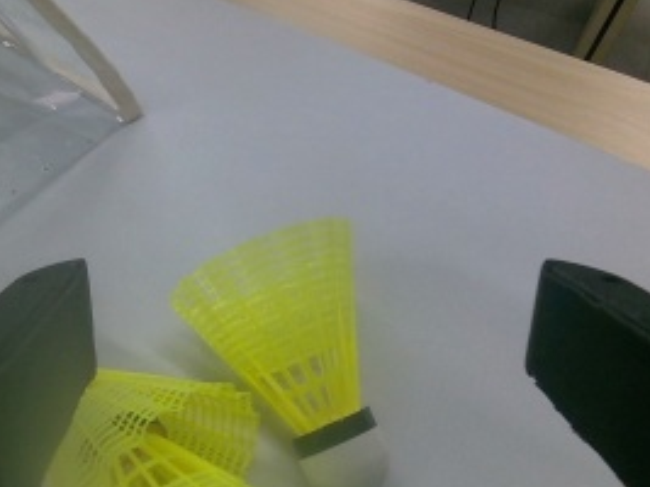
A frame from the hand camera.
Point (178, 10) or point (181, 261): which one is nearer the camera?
Point (181, 261) is closer.
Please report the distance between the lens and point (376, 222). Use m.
Its depth is about 0.233 meters.
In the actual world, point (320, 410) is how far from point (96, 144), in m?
Roughly 0.173 meters.
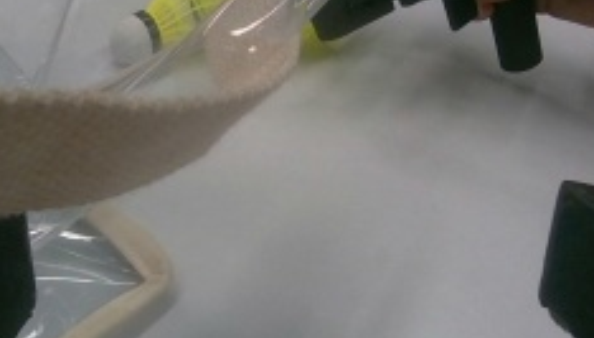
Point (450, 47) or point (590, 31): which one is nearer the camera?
Point (450, 47) is closer.
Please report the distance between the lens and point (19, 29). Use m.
Its depth is about 0.286 meters.
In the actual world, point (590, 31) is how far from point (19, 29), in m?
Roughly 0.421 meters.
